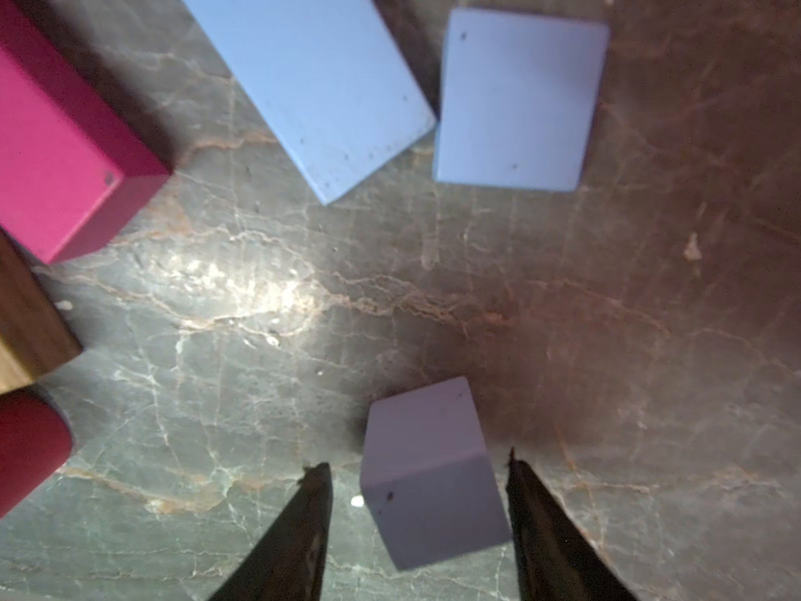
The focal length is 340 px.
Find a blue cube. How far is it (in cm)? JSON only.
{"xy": [423, 432], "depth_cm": 8.3}
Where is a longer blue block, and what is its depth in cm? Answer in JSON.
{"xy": [327, 89], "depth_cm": 6.4}
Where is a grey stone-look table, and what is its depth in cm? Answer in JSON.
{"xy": [671, 311], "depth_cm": 9.8}
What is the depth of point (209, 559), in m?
0.122
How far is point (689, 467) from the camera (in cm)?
11.7
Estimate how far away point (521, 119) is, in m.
0.067
